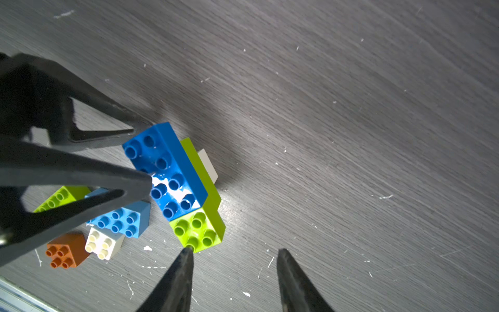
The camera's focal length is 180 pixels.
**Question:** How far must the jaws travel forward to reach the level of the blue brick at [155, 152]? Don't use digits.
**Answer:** Five centimetres

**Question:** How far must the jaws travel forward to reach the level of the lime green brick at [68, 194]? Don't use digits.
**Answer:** Nine centimetres

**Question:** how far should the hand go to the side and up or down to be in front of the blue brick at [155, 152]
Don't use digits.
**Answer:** Left: seven centimetres, up: four centimetres

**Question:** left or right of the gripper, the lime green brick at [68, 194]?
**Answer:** Left

